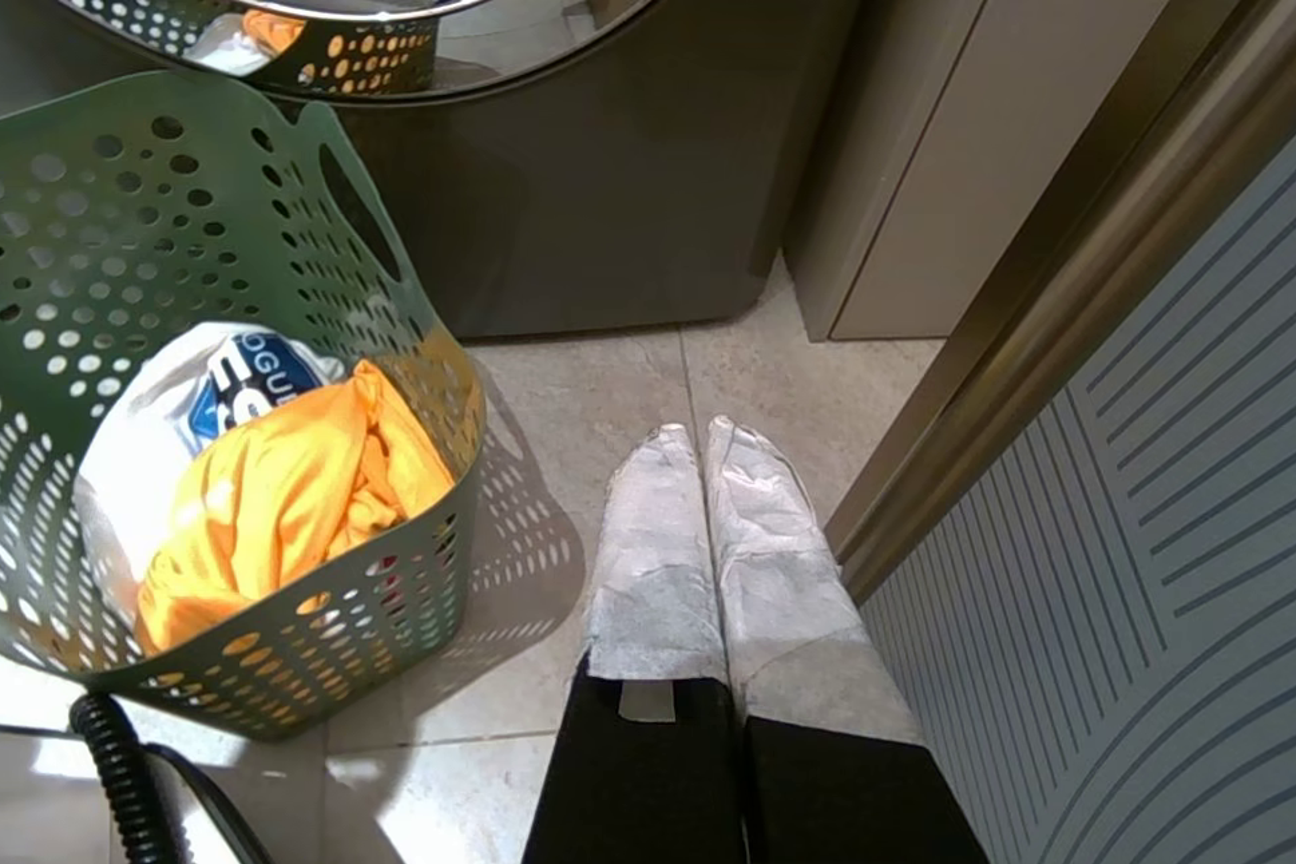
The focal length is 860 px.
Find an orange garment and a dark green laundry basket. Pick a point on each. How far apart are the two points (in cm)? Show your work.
Orange garment: at (277, 495), depth ≈ 59.3 cm
Dark green laundry basket: at (8, 268), depth ≈ 58.7 cm
Offset in the image plane ≈ 24.1 cm
Depth offset = 59.3 − 58.7 = 0.6 cm
Distance = √(offset in the image plane² + depth offset²) = √(24.1² + 0.6²) = 24.1 cm
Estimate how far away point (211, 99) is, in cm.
56.7
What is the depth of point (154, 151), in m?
0.593
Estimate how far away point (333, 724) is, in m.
0.680
